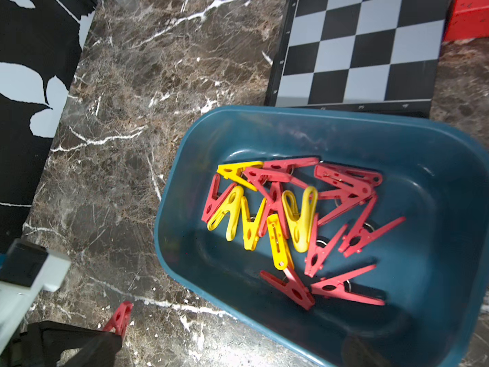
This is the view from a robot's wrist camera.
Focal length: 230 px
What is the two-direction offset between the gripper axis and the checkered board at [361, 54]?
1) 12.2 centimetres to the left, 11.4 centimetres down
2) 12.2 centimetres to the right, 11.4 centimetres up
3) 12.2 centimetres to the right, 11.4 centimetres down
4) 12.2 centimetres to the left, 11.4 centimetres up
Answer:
2
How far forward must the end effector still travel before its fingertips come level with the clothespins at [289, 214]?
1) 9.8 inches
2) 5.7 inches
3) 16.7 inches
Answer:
2
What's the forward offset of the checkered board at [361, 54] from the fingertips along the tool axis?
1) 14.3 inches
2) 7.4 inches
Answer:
2
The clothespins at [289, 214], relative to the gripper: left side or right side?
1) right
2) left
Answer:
1
